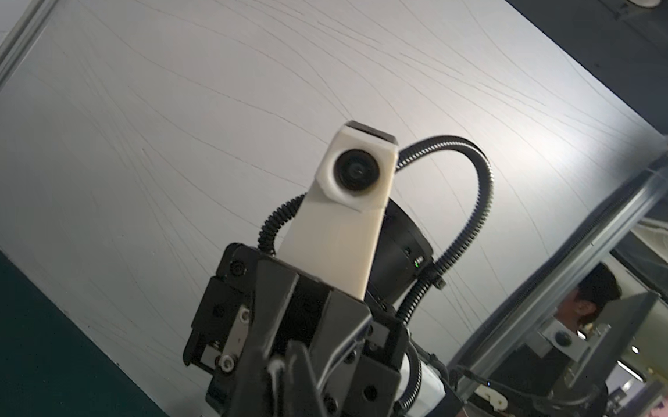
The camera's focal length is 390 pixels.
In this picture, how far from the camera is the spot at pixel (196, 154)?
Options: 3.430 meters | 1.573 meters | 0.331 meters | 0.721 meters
0.721 meters
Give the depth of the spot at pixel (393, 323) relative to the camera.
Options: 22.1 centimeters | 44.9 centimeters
22.1 centimeters
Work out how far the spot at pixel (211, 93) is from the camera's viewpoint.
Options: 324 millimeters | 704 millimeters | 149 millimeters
704 millimeters
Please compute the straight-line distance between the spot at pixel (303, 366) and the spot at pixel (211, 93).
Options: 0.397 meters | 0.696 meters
0.696 meters
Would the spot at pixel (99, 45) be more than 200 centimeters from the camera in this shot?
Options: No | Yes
No
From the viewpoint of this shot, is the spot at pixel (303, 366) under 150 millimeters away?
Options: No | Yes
Yes
